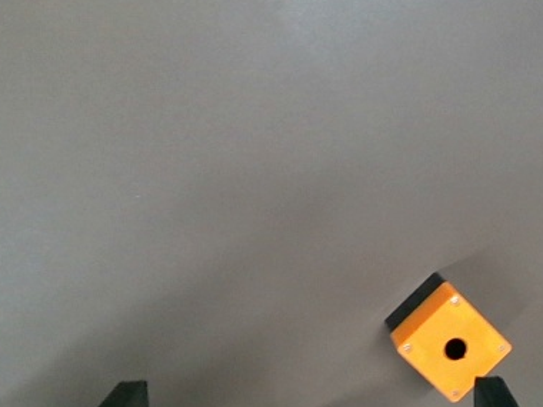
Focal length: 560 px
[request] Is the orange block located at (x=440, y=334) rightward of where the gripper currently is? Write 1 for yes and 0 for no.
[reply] 1
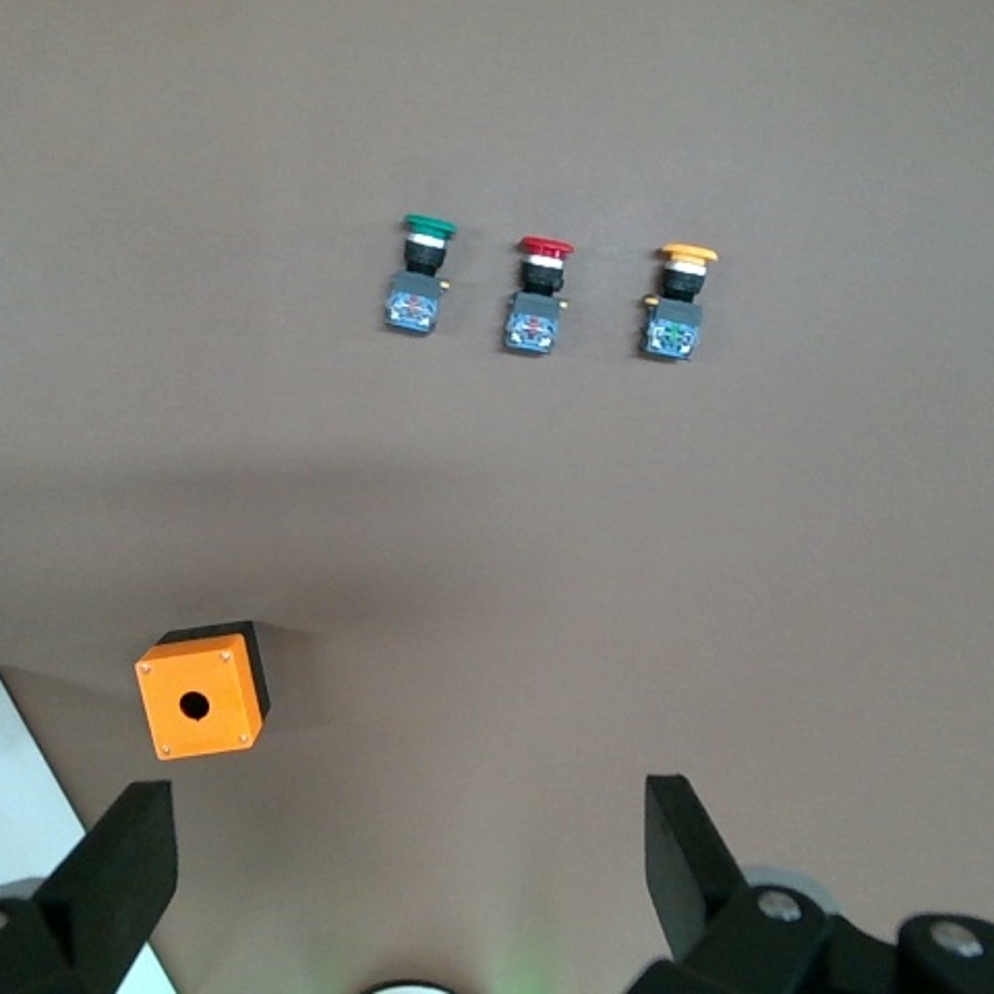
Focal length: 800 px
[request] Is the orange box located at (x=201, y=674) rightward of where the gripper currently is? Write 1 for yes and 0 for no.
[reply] 0
